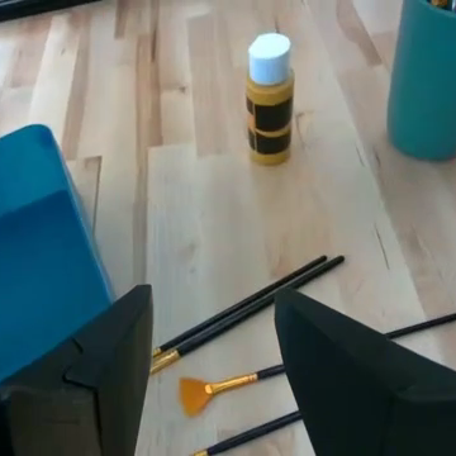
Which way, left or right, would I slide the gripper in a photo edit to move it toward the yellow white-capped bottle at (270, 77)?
Right

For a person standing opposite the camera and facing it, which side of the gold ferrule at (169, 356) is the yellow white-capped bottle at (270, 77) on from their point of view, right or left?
Left

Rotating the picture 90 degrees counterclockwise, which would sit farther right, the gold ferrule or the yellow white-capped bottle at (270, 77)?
The gold ferrule

